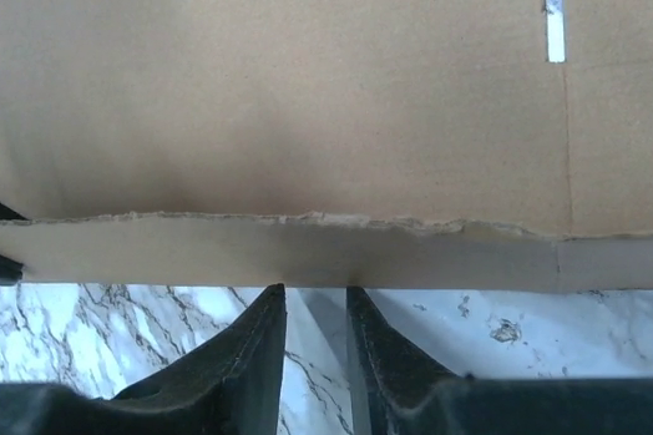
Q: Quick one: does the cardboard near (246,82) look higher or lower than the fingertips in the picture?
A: Higher
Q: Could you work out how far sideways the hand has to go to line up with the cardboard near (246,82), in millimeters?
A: 24mm left
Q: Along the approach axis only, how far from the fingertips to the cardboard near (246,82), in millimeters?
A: About 67mm
